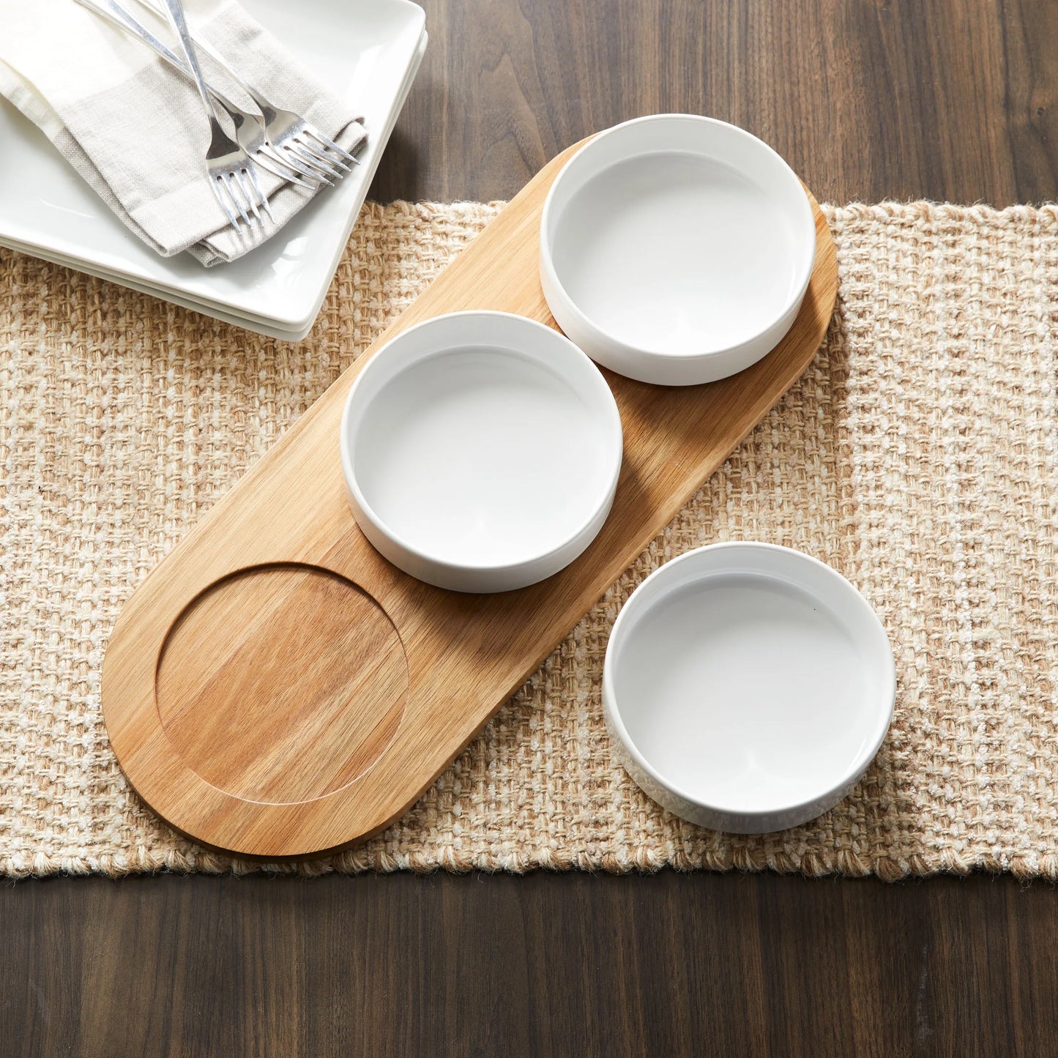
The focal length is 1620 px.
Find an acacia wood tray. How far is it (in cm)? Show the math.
Location: (356, 639)
Edges: (145, 798), (827, 232)
Apparent size = √((827 − 145)² + (798 − 232)²) = 886 px
Real size ≈ 45.5 cm
Distance = focal length × real size ÷ apparent size = 1620 × 45.5 ÷ 886 = 83.2 cm
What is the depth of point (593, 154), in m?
0.878
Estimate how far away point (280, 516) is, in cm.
84.1
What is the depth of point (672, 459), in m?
0.859
